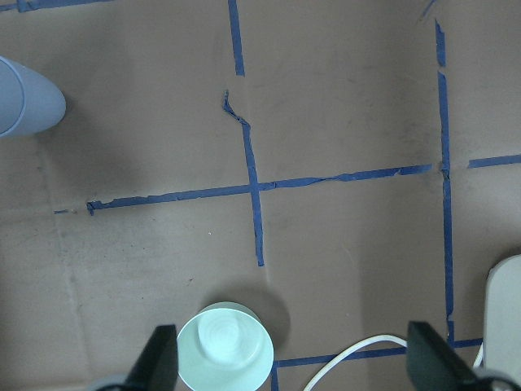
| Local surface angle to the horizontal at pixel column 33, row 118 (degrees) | 83 deg |
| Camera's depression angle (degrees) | 81 deg |
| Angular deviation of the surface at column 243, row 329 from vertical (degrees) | 83 deg |
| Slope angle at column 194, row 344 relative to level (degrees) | 56 deg |
